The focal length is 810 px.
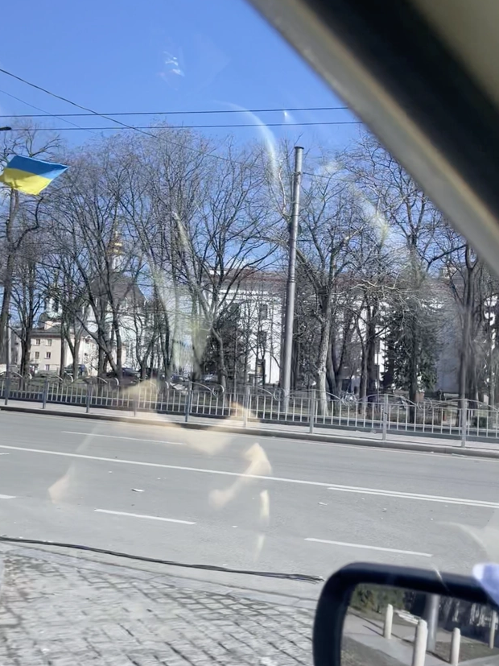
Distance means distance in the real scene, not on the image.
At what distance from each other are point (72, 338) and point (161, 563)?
3150 cm

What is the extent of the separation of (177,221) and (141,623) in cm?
1241

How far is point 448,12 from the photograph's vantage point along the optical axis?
1.06 meters

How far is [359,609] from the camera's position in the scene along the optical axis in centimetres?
165

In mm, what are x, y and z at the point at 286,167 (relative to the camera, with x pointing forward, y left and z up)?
(3881, -176, 798)

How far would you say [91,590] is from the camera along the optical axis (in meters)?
5.15

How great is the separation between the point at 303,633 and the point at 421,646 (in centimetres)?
294

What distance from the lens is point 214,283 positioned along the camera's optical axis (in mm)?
16795

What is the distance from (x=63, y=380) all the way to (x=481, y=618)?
2492 centimetres

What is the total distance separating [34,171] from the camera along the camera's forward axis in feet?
38.0

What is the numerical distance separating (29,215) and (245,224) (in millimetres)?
9101

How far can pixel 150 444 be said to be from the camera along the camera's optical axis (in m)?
15.4

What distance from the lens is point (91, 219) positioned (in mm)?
18142

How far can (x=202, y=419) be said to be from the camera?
21.5 metres

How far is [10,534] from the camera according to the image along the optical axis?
6.76 metres

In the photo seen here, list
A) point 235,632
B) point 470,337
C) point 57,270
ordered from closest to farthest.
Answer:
point 470,337, point 235,632, point 57,270

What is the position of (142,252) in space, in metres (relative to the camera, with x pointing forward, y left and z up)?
(19.82, 2.63, 1.99)

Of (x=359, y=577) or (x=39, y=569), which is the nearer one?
(x=359, y=577)

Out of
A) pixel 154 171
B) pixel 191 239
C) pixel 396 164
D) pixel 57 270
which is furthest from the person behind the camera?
pixel 57 270

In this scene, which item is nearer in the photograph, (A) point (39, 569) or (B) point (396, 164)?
(B) point (396, 164)

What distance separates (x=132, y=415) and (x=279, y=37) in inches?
862

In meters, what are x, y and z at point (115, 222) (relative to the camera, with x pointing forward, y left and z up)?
(17.84, 2.98, 2.45)

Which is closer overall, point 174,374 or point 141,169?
point 141,169
